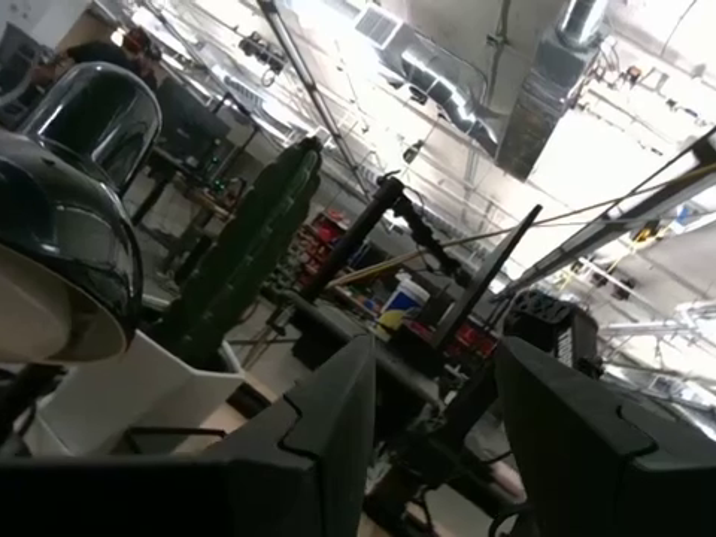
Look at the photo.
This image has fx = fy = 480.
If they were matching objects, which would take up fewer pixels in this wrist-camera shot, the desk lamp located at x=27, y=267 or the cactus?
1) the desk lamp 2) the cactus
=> 2)
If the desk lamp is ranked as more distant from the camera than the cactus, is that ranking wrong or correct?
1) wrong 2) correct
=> 1)
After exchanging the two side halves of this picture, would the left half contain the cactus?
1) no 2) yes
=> 1)
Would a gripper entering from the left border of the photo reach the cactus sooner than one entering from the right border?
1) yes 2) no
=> 1)
